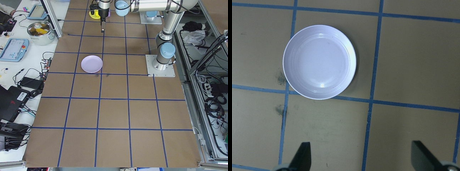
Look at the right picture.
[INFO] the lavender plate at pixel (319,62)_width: 199 millimeters
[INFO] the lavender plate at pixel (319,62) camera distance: 458 millimeters
